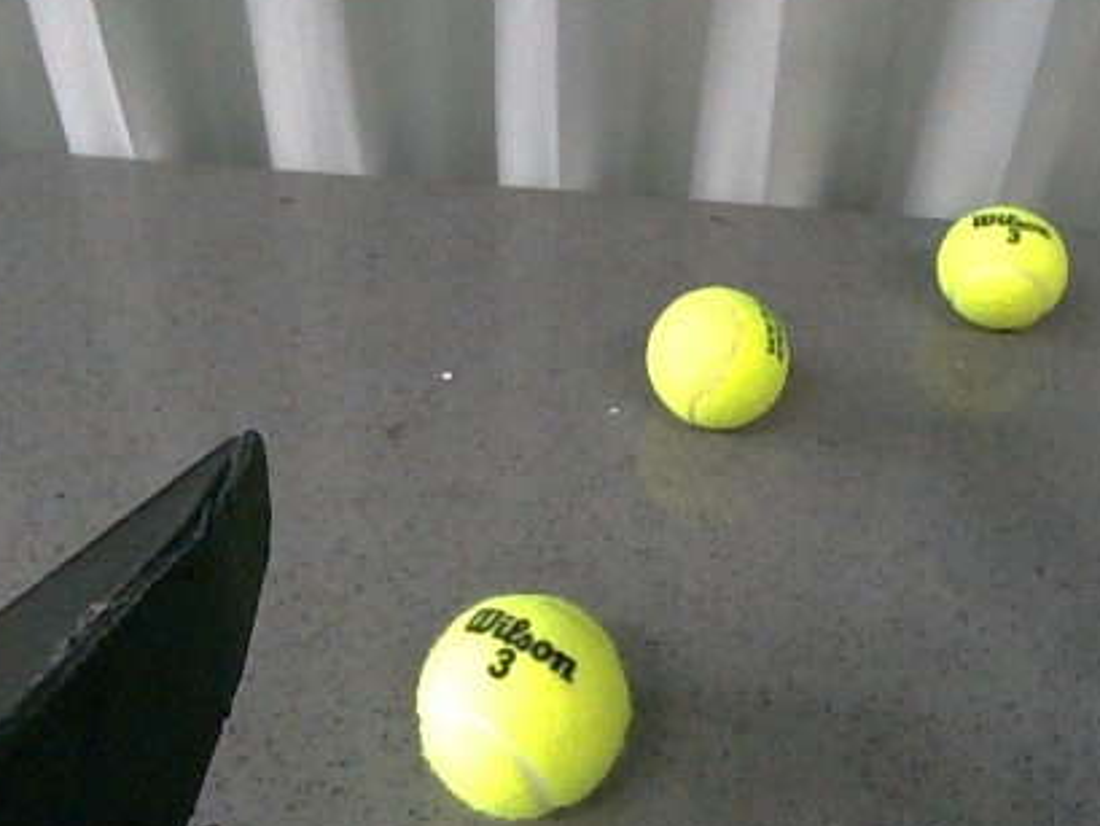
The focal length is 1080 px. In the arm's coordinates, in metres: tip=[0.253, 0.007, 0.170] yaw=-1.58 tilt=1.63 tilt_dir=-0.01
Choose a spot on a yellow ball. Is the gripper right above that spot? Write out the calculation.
Yellow ball: at (523, 690)
Going straight down, the gripper lands: below the image
Offset right in the image ≈ -0.026 m
Offset up in the image ≈ 0.149 m
Image right, in the arm's axes = (cos(yaw), sin(yaw)) = (cos(-1.58), sin(-1.58)) = (-0.009, -1.000)
Image up, in the arm's axes = (-sin(yaw), cos(yaw)) = (1.000, -0.009)
Move = offset right × image right + offset up × image up = -0.026 × (-0.009, -1.000) + 0.149 × (1.000, -0.009) = (0.149, 0.025) m
Target = tip + move = (0.253, 0.007) + (0.149, 0.025) = (0.402, 0.032) m
Length of the move = √(0.149² + 0.025²) = 0.151 m
Lined up (within 0.02 m)? 0.151 ≥ 0.02, so no
